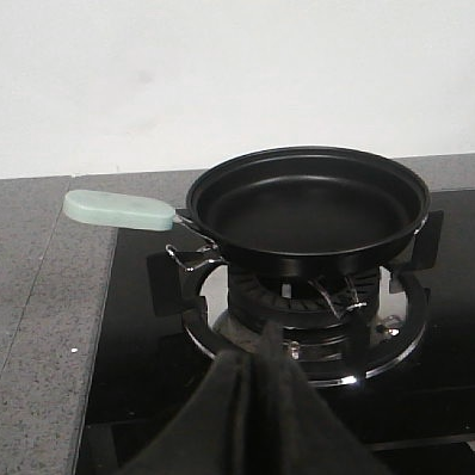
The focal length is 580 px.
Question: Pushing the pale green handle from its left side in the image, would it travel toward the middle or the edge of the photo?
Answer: The middle

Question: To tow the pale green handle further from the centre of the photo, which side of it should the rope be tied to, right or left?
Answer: Left

